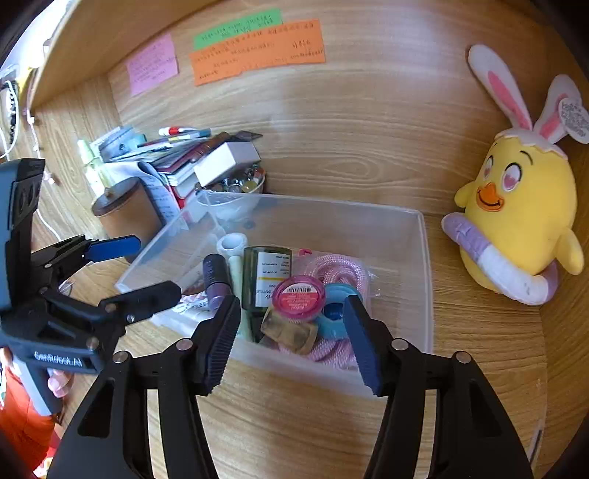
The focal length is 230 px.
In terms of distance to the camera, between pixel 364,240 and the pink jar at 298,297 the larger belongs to pixel 364,240.
